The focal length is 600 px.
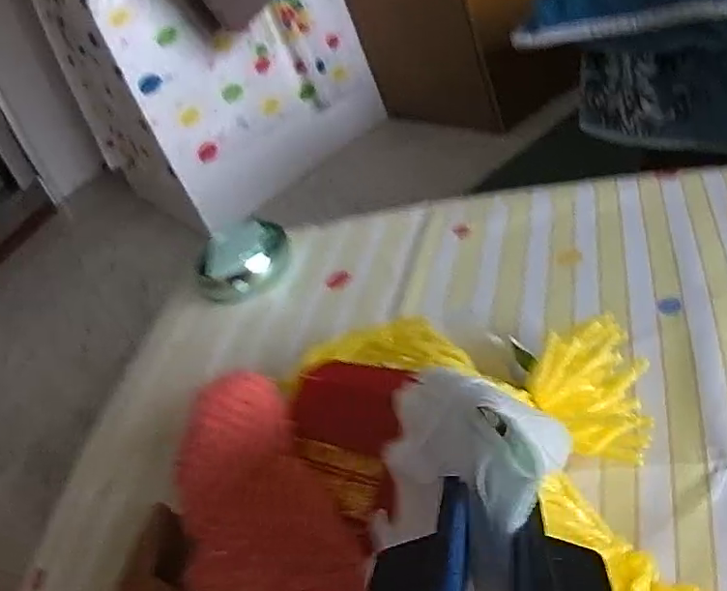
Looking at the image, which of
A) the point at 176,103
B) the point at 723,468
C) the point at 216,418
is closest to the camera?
the point at 723,468

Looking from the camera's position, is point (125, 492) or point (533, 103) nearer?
point (125, 492)

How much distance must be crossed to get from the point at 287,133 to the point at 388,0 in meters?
0.420

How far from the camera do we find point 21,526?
3.287 feet

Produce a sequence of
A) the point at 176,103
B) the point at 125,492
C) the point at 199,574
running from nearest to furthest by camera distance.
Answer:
the point at 199,574, the point at 125,492, the point at 176,103

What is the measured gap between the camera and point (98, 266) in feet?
5.807

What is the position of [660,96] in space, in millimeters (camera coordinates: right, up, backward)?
(243, 177, -443)

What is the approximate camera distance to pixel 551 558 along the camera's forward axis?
0.084 meters

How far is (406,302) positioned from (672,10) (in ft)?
0.863

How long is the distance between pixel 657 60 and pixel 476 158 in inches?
34.90

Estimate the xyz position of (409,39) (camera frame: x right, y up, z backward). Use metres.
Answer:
(0.089, 0.636, -1.386)

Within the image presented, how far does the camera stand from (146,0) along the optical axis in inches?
46.39

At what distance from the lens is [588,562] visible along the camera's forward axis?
8.4cm

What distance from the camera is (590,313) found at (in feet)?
0.869

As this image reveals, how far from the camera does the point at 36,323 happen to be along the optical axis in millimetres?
1691

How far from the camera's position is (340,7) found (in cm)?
146.6

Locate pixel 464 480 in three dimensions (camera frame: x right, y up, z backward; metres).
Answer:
(0.020, -0.037, -0.114)

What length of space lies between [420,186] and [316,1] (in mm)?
602

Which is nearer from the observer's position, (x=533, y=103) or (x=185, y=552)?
(x=185, y=552)

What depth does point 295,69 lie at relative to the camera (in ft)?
4.767

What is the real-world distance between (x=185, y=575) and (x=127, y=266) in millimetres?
1583

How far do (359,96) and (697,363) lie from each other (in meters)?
1.487

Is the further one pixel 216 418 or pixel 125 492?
pixel 125 492
